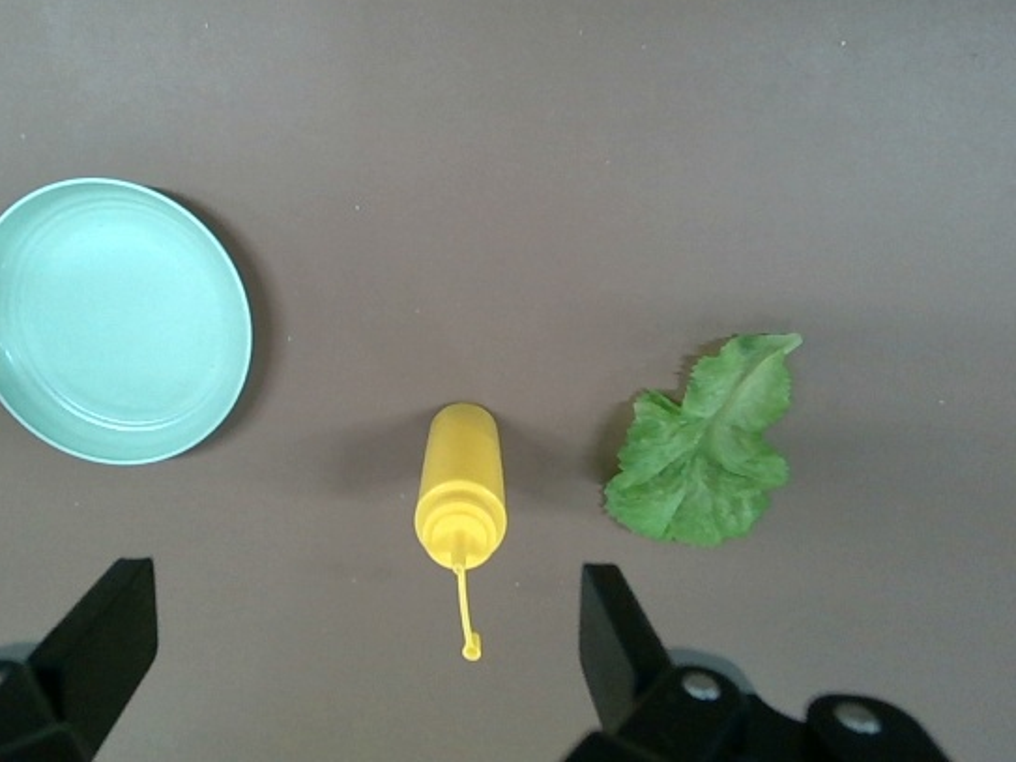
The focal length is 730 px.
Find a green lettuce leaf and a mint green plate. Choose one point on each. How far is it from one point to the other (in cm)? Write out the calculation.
Green lettuce leaf: pixel (698, 472), depth ≈ 49.0 cm
Mint green plate: pixel (107, 302), depth ≈ 50.2 cm
Offset across the image ≈ 42.3 cm
Depth offset = 50.2 − 49.0 = 1.2 cm
Distance = √(offset across the image² + depth offset²) = √(42.3² + 1.2²) = 42.3 cm
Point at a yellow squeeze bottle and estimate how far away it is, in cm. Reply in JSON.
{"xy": [461, 519], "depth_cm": 31.4}
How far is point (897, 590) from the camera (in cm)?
50.9
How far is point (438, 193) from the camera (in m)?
0.474
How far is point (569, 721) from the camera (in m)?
0.553
